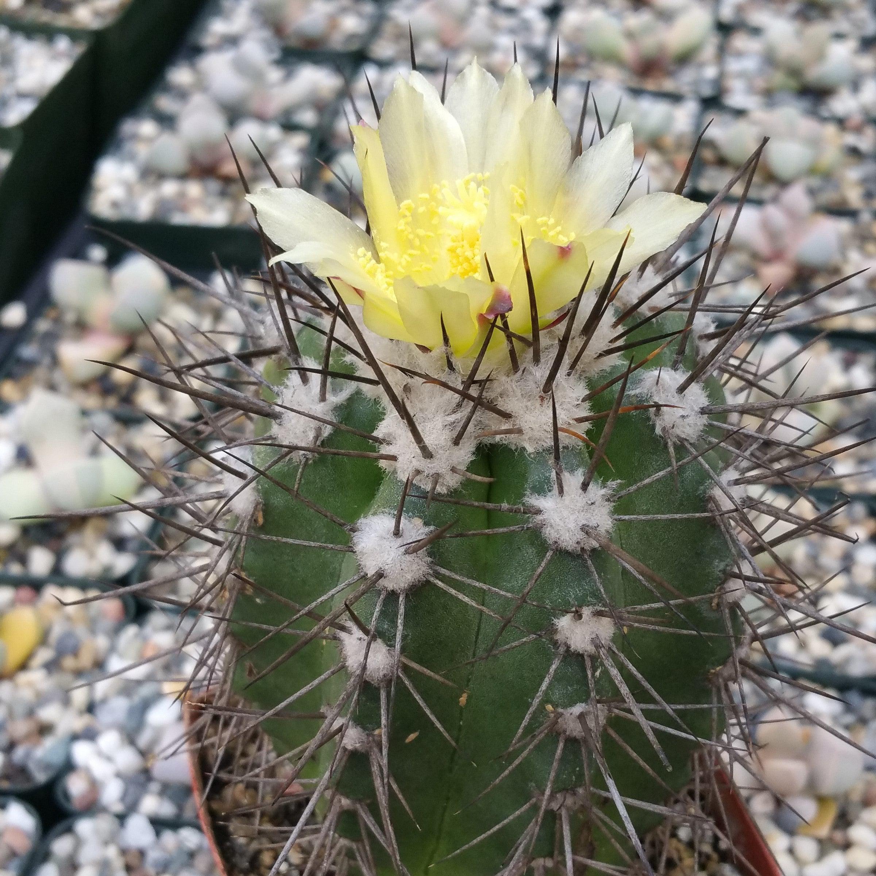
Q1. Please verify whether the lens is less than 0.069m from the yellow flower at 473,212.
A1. no

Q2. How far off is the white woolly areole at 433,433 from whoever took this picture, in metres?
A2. 0.15m

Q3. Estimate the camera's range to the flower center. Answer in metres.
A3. 0.16m

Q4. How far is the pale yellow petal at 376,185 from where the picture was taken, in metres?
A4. 0.15m

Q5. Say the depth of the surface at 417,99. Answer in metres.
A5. 0.16m

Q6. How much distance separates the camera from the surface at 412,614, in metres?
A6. 0.16m

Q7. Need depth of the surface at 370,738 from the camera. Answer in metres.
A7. 0.16m

